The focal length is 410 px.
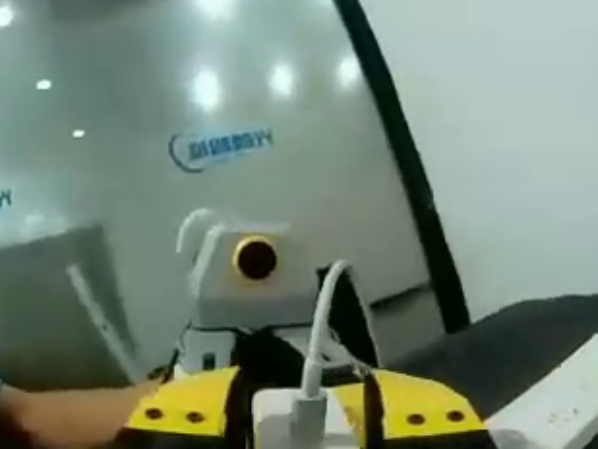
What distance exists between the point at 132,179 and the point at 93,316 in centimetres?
32.7

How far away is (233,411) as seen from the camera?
0.321 ft

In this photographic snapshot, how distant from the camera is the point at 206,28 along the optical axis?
969 mm

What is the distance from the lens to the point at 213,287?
0.228 m

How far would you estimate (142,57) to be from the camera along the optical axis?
91.8 centimetres

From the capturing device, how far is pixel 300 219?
963 mm

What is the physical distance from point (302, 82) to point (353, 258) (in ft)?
1.526

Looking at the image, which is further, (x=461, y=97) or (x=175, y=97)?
(x=175, y=97)

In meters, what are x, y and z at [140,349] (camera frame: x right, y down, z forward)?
(-0.354, 0.286, 0.845)

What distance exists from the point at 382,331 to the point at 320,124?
0.540m

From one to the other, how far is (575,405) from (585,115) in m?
0.453

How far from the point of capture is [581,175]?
1.806 feet

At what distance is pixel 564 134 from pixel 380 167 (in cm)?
52.3

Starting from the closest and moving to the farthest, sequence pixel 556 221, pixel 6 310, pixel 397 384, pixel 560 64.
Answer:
pixel 397 384 < pixel 560 64 < pixel 556 221 < pixel 6 310

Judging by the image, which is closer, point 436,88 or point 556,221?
point 556,221

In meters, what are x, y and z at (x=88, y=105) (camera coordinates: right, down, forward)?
(-0.515, -0.277, 0.870)

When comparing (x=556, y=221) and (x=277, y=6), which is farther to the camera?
(x=277, y=6)

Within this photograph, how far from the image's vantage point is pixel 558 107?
557mm

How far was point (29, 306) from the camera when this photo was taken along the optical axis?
786mm

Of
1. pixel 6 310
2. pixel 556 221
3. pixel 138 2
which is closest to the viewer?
pixel 556 221

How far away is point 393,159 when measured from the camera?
3.429 feet

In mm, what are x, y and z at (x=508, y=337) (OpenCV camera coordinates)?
(339, 194, 594)

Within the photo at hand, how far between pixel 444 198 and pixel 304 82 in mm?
460
